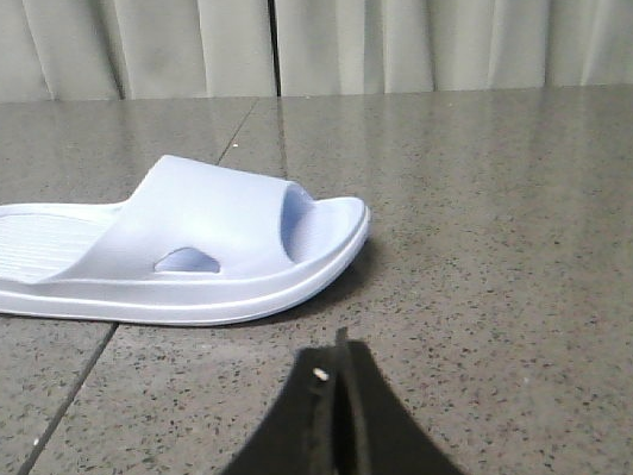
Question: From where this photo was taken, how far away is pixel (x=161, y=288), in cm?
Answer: 28.1 cm

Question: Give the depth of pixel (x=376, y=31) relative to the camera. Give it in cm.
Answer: 68.4 cm

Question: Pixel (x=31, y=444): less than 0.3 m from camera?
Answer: yes

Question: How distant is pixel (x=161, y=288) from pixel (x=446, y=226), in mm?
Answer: 185 mm

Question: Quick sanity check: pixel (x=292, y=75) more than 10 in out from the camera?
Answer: yes

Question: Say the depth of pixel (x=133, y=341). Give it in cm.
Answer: 27.9 cm

